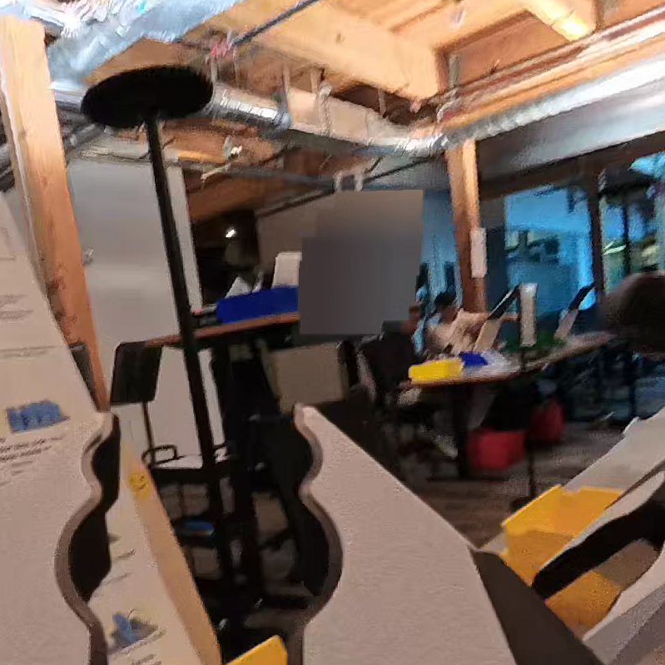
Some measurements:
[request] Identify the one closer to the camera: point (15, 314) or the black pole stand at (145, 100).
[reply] point (15, 314)
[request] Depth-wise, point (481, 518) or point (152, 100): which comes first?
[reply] point (152, 100)
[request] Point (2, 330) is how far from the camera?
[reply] 0.48m
